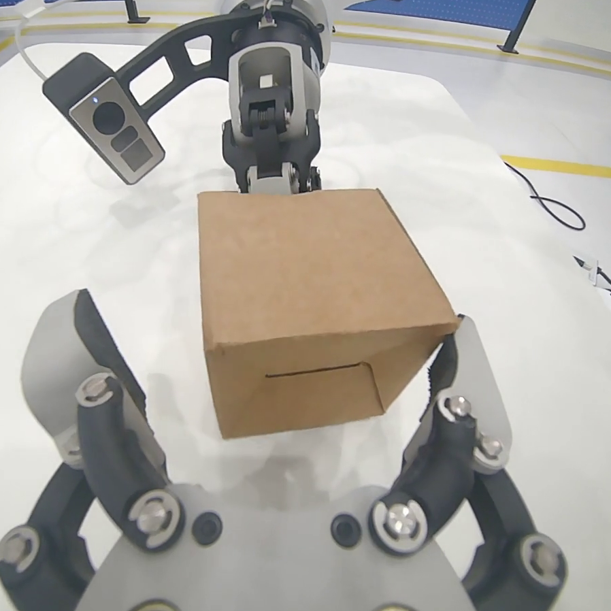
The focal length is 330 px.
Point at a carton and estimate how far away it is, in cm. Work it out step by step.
Pixel: (304, 276)
Edges: (202, 316), (450, 302)
Apparent size = sqrt((450 - 202)^2 + (316 - 302)^2) = 248 px
True size: about 7.9 cm
Depth = focal length * true size / apparent size = 330 * 7.9 / 248 = 10.5 cm
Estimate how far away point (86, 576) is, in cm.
6.3
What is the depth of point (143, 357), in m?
0.177
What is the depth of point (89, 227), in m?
0.230
